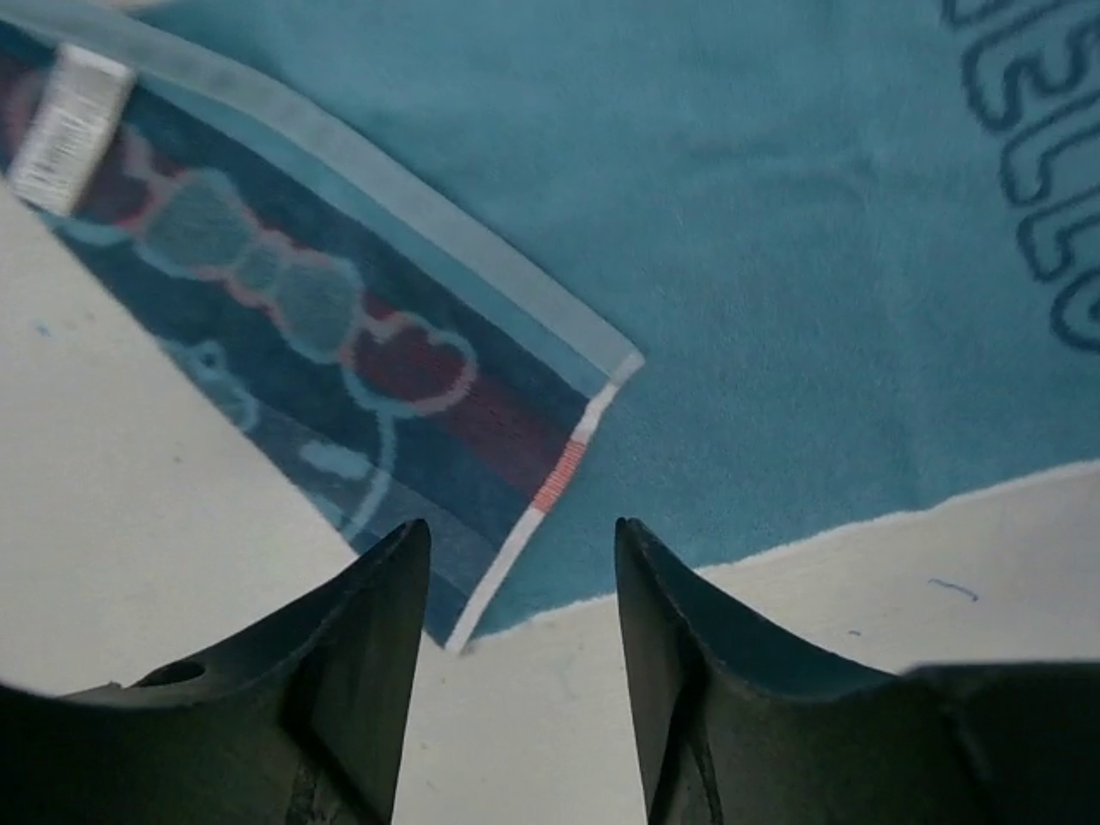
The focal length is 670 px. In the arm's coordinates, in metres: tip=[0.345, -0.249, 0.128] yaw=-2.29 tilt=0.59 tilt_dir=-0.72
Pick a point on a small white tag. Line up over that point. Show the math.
Small white tag: pixel (74, 124)
Spot straight below the gripper: (534, 412)
Offset right in the image: about -0.152 m
Offset up in the image: about 0.098 m
Image right, in the arm's axes = (cos(yaw), sin(yaw)) = (cos(-2.29), sin(-2.29)) = (-0.659, -0.752)
Image up, in the arm's axes = (-sin(yaw), cos(yaw)) = (0.752, -0.659)
Move = offset right * image right + offset up * image up = -0.152 * (-0.659, -0.752) + 0.098 * (0.752, -0.659) = (0.174, 0.050) m
New position = tip + move = (0.345, -0.249) + (0.174, 0.050) = (0.519, -0.199) m
Distance to move = sqrt(0.174^2 + 0.050^2) = 0.181 m
Lined up to begin with (within 0.02 m)? 0.181 >= 0.02, so no
